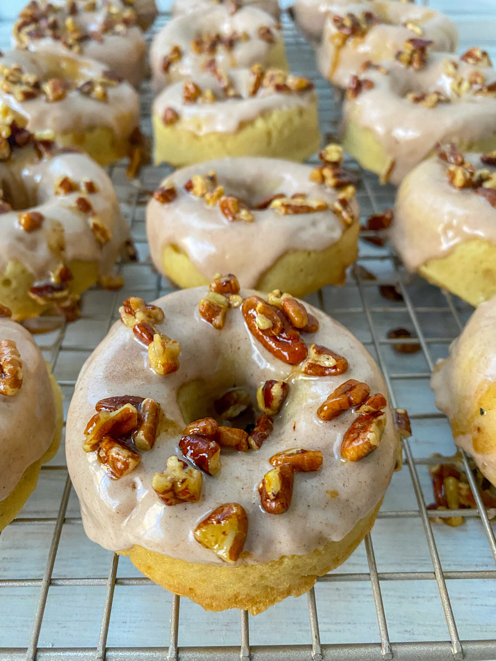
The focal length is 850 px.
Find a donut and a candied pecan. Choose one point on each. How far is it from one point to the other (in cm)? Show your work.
Donut: at (230, 441), depth ≈ 20.2 cm
Candied pecan: at (279, 341), depth ≈ 22.0 cm
Difference in the image plane ≈ 2.6 cm
Depth difference = 22.0 - 20.2 = 1.8 cm
Straight-line distance = √(difference in the image plane² + depth difference²) = √(2.6² + 1.8²) = 3.2 cm
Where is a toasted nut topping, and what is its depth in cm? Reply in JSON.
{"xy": [224, 531], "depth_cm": 18.2}
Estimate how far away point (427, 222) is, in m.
0.27
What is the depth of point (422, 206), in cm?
27.3
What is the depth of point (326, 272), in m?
0.27
